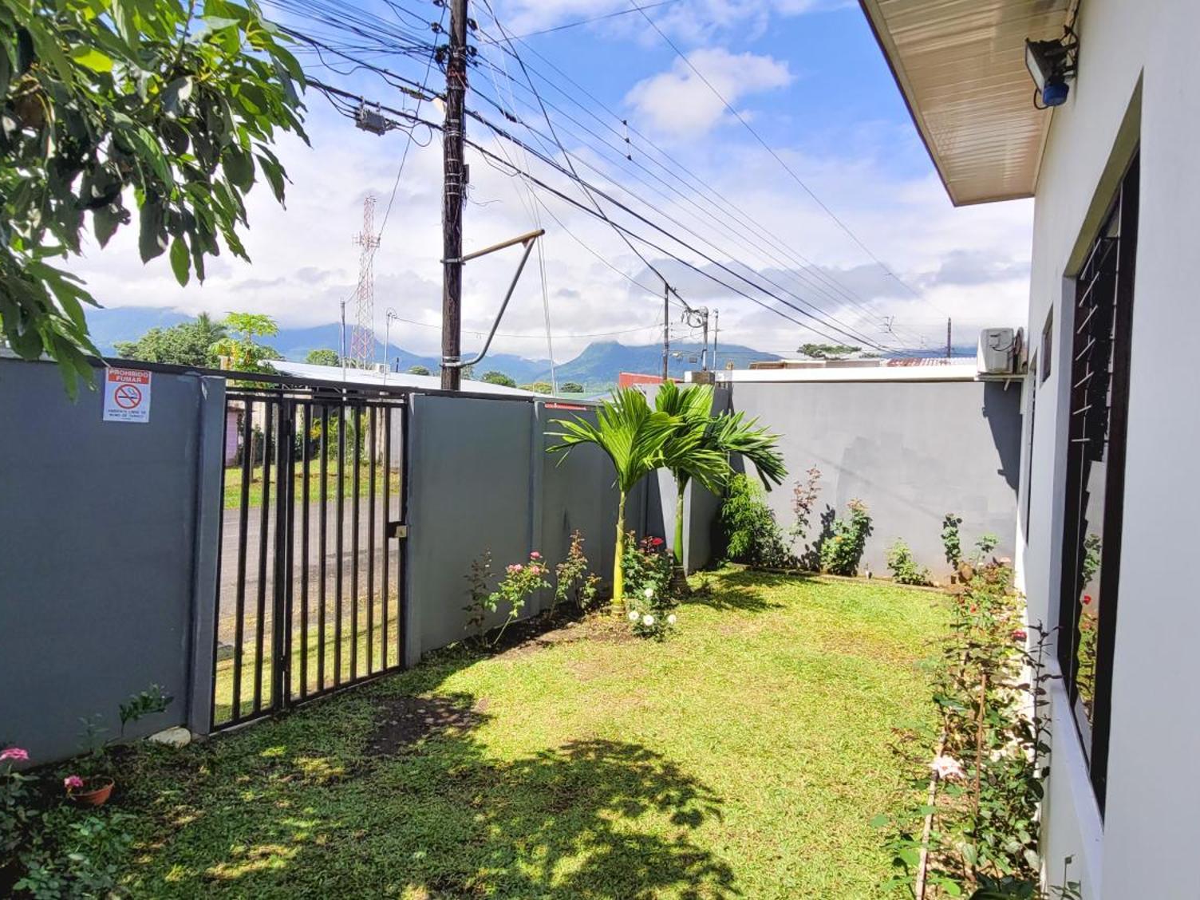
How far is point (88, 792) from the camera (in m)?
2.812
